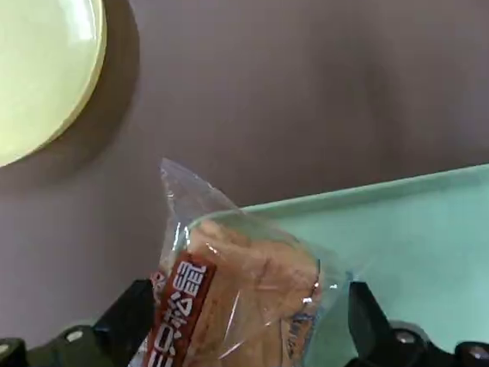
Question: How far in front of the end effector tip, along its axis, is the yellow plate at (50,38) (centimetres)?
Answer: 7.6 centimetres.

Question: How far is the yellow plate at (50,38) laterally from where the fingertips are (centimetres)?
Answer: Left: 13.8 centimetres.

Question: From the camera's perspective on the wrist, up or down to point at the yellow plate at (50,38)?
Answer: Up.

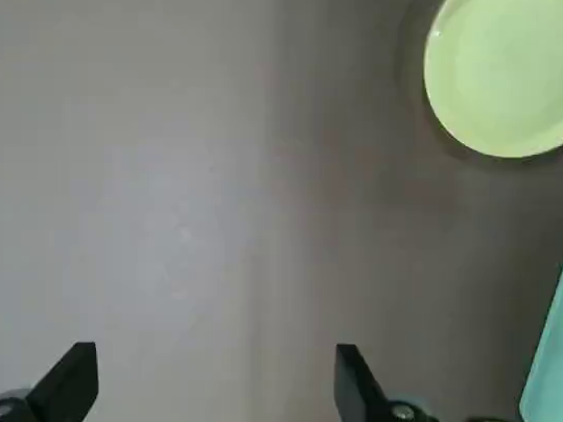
Question: How far in front of the end effector tip, along its axis, is the yellow plate at (499,45) (centimetres)?
Answer: 25.8 centimetres.

Question: How far is the yellow plate at (499,45) laterally from where the fingertips are (centimetres)?
Answer: Right: 25.3 centimetres.

Question: From the camera's perspective on the wrist, up or down to point at the yellow plate at (499,45)?
Answer: Up.

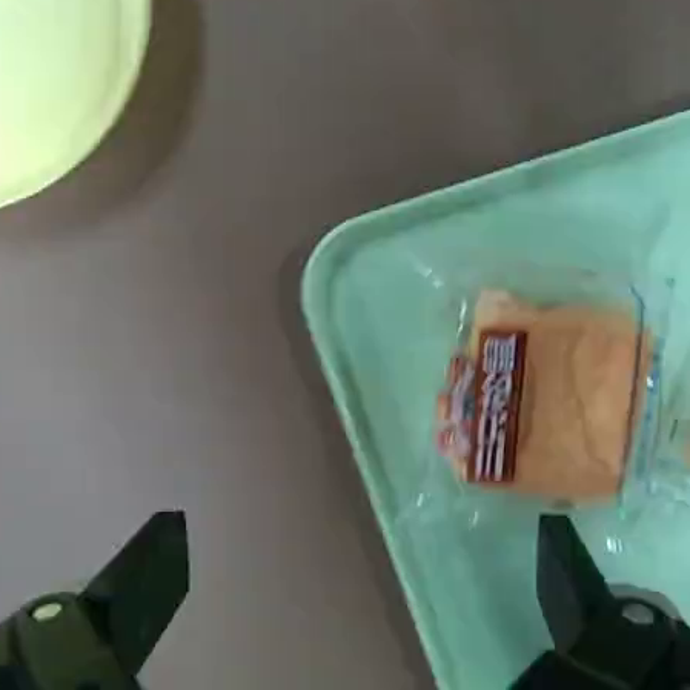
Question: How far in front of the end effector tip, along its axis, is the yellow plate at (23,43) (centimetres)?
Answer: 11.0 centimetres.

Question: How far is the yellow plate at (23,43) laterally from where the fingertips are (centimetres)?
Answer: Left: 15.0 centimetres.

Question: From the camera's perspective on the wrist, up or down to point at the yellow plate at (23,43)?
Answer: Up.

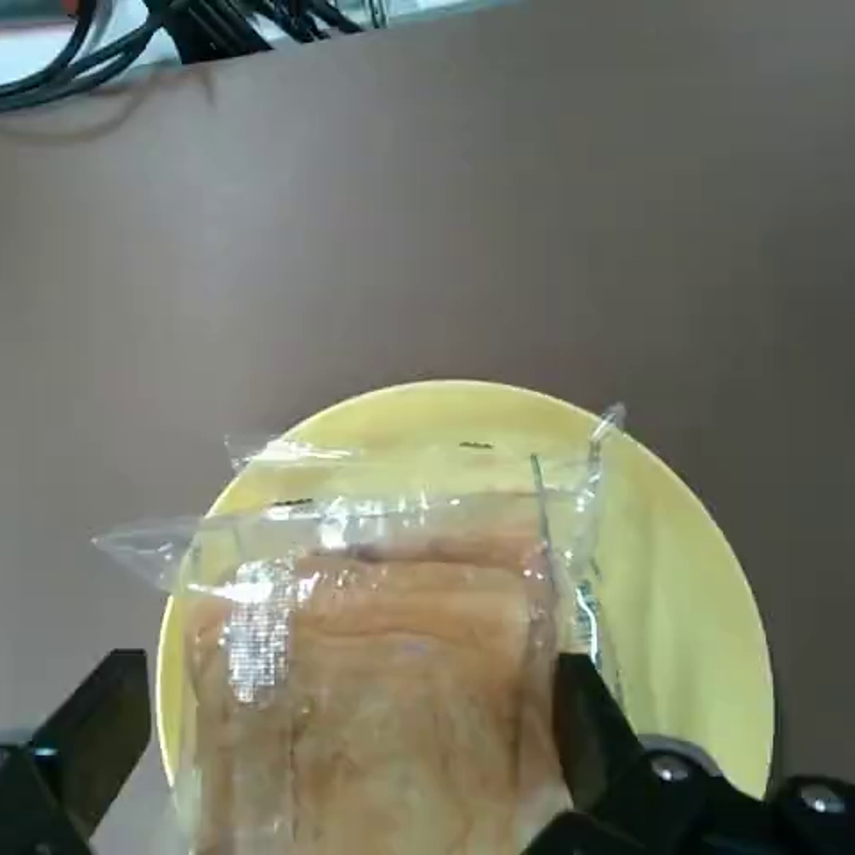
Question: How far in front of the end effector tip, along its axis, is the yellow plate at (679,610) (centimetres)?
Answer: 5.9 centimetres.

Question: How far is the yellow plate at (679,610) laterally from where the fingertips are (centimetres)?
Answer: Right: 9.7 centimetres.

